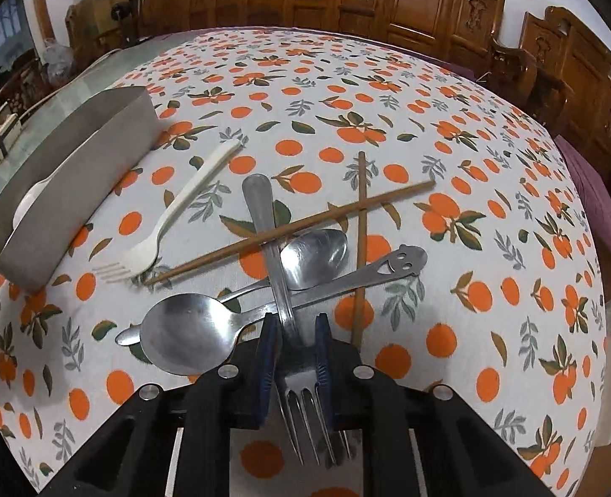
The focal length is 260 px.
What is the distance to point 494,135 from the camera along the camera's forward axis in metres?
0.253

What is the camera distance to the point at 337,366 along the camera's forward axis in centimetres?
8.1

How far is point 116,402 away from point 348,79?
39.3 centimetres

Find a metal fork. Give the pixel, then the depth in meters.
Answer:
[275,269], 0.140 meters

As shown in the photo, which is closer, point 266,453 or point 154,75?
point 266,453

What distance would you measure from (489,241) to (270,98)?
0.251m

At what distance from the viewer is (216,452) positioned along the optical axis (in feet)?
0.146

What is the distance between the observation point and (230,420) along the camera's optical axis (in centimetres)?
5.9

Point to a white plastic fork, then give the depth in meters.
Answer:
(146, 252), 0.146 meters

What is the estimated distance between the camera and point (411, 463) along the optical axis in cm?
4.0

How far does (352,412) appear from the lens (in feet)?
0.197

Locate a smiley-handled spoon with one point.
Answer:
[189,332]

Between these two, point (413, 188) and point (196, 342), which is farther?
point (413, 188)

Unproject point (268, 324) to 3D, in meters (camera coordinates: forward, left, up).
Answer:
(0.107, 0.016, -0.032)

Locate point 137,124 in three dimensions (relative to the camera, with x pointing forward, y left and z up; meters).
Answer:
(0.171, 0.144, 0.109)

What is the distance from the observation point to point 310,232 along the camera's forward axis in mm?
149

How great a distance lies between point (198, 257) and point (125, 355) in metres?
0.076

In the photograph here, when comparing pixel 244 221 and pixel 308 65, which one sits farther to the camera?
pixel 308 65

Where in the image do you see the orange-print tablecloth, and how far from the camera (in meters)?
(488, 184), 0.195 meters

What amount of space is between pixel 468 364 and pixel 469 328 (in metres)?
0.022

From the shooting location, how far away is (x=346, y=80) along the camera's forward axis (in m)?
0.282
